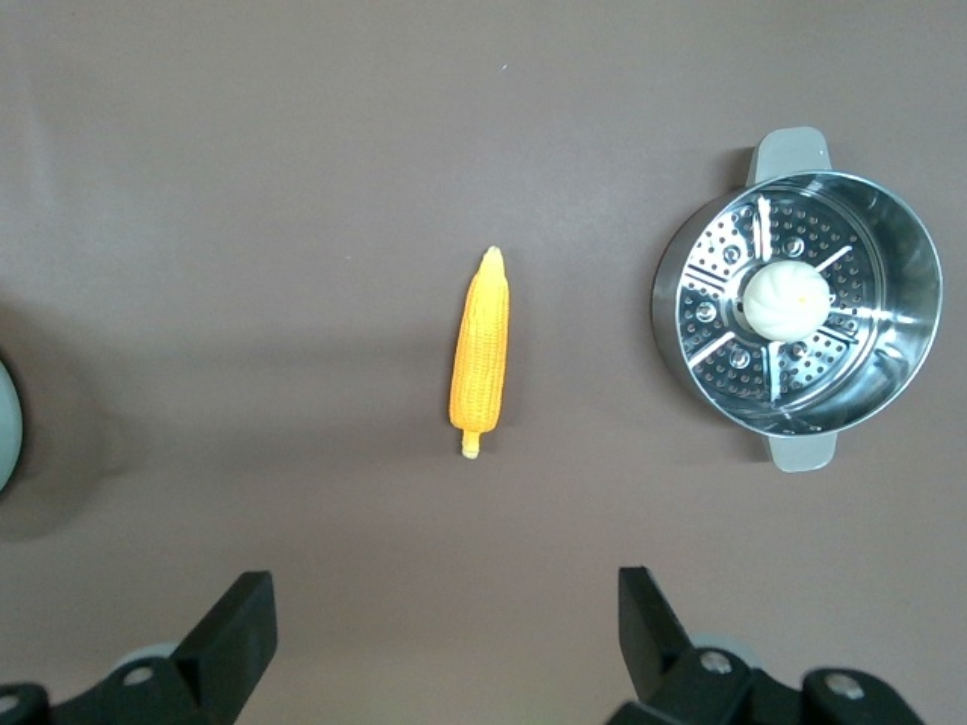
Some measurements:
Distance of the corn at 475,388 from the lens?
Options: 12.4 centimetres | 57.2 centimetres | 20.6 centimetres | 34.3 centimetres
57.2 centimetres
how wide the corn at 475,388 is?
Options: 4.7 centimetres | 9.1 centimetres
4.7 centimetres
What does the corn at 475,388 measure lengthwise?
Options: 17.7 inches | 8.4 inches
8.4 inches
